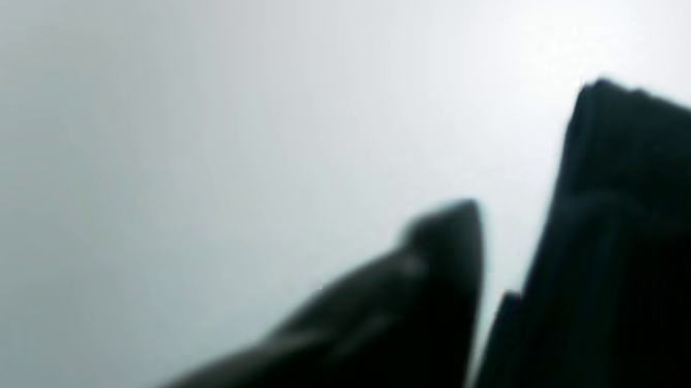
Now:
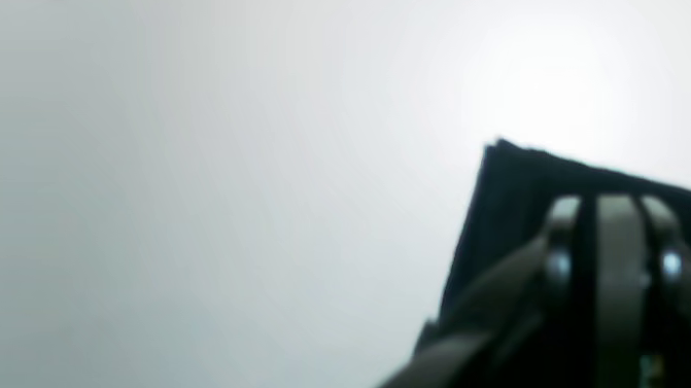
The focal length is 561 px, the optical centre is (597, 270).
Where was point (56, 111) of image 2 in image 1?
[48, 31]
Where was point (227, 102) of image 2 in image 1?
[251, 26]
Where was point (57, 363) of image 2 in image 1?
[60, 333]
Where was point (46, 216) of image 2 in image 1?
[41, 158]
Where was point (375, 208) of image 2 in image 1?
[427, 162]
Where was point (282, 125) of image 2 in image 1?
[317, 57]
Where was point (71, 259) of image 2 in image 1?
[72, 211]
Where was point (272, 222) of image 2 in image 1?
[306, 175]
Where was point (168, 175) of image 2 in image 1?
[183, 113]
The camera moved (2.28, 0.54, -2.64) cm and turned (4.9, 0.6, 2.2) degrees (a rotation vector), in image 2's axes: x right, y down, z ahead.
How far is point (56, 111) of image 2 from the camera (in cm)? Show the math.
Match in image 1: (48, 31)
Lens distortion: too large to triangulate
Depth ~ 17.4 cm
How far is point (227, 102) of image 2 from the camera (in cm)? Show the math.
Match in image 1: (251, 26)
Lens distortion: small
With the camera's turn undone = (251, 26) rotated by (-4.9, -0.6, -2.2) degrees = (246, 93)
Disparity in x = 246 - 227 = 19 px
Pixels from centre = 246 - 597 = -351 px
Depth = (focal length * move right - pixels from centre * move ahead) / disparity = (561 * 2.28 - (-351) * (-2.64)) / 19 = (1279.08 - 926.64) / 19 = 352.44 / 19 = 18.5 cm
